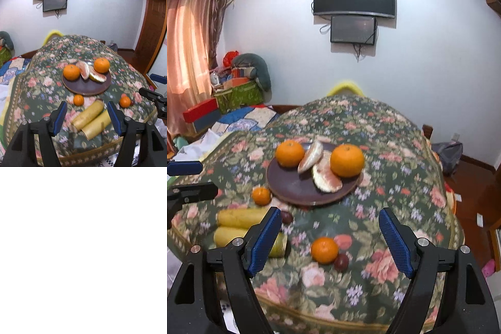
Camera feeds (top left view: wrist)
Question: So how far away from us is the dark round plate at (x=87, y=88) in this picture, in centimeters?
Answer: 29.1 centimeters

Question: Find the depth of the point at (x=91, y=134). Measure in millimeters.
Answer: 157 millimeters

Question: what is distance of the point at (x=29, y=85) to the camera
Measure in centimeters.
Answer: 27.0 centimeters

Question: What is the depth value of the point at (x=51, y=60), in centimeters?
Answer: 45.1 centimeters

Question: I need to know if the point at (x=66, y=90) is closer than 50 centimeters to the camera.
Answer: Yep

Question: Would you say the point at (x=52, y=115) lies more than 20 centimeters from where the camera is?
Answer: Nope

